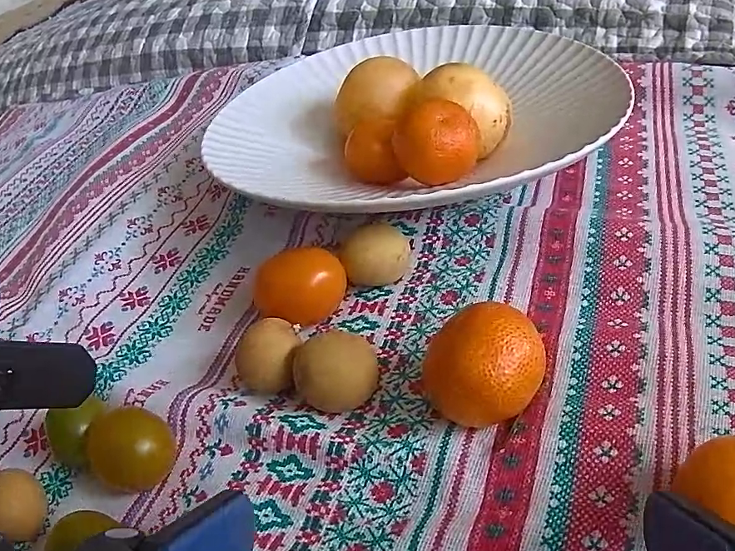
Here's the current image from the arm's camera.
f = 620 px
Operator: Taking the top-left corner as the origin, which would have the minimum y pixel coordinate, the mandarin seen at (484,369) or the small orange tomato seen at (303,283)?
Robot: The small orange tomato.
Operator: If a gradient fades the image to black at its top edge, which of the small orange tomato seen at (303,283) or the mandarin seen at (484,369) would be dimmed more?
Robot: The small orange tomato.
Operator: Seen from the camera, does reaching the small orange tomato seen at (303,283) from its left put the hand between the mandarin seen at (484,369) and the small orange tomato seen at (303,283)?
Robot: No.
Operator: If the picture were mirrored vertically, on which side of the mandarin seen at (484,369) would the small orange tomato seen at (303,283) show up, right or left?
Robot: Left.
